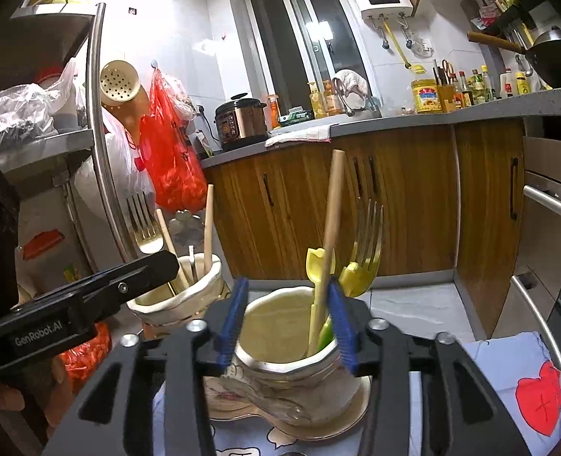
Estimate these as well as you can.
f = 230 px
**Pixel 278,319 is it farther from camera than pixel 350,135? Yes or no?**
no

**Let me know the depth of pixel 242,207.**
112.0 centimetres

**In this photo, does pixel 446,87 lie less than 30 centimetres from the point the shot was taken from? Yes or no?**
no

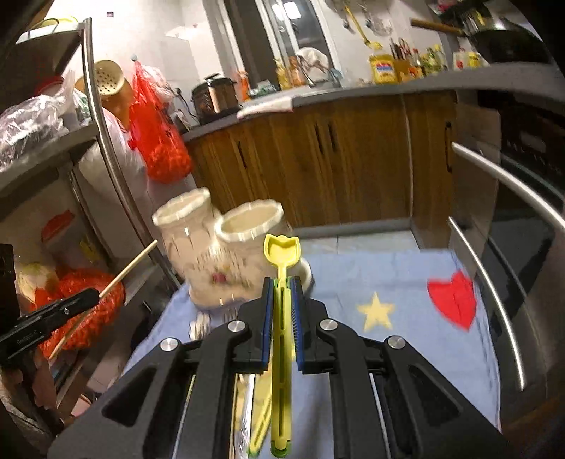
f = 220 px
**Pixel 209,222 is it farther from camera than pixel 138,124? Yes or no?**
no

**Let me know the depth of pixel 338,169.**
100.7 centimetres

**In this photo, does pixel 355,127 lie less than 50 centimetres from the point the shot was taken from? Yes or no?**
no

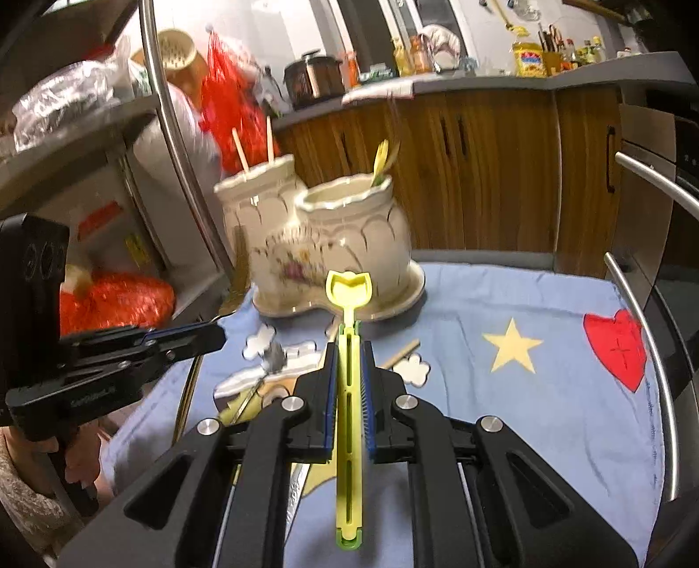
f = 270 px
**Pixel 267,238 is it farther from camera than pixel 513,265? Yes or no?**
no

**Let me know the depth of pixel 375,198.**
18.7 centimetres

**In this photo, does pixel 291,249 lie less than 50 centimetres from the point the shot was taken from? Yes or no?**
yes

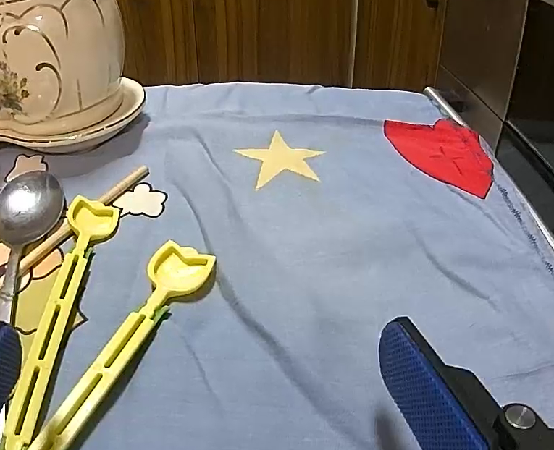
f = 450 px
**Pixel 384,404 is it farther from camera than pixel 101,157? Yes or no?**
no

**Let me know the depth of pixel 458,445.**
7.6 centimetres

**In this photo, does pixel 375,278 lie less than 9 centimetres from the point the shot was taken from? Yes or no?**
no

